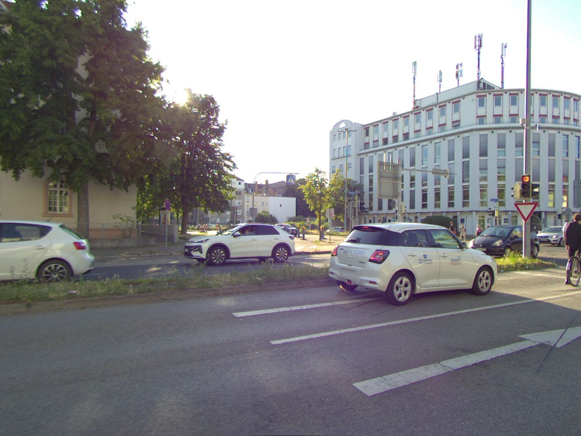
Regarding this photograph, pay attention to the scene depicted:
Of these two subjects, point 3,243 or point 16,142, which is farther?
point 16,142

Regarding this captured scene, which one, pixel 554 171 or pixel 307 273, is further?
pixel 554 171

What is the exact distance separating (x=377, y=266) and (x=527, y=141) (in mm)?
58082

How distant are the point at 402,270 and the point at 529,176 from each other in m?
57.1

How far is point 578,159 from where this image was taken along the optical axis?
178ft

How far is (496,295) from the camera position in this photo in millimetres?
7318

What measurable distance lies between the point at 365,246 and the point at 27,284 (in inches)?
245

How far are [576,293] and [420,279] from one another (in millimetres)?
3820

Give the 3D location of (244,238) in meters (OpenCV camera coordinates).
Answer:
(-1.70, 0.75, 13.43)

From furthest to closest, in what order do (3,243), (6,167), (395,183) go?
(395,183) → (6,167) → (3,243)

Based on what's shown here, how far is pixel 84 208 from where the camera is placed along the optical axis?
20.2 meters

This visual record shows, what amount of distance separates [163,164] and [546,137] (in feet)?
184

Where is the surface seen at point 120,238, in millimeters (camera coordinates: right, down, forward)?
(-9851, 1172, 20764)

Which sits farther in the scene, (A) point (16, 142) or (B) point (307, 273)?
(A) point (16, 142)

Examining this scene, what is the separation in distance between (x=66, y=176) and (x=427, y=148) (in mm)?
54310

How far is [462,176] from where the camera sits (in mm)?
55054

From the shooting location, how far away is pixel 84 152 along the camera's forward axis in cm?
1778

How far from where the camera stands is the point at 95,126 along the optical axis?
833 inches

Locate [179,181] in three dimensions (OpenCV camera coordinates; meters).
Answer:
(-11.92, -3.75, 38.39)

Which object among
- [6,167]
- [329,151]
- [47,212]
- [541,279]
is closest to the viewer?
[541,279]

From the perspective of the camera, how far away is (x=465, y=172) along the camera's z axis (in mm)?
54580

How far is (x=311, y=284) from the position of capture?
322 inches

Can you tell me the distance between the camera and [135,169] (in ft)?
63.7
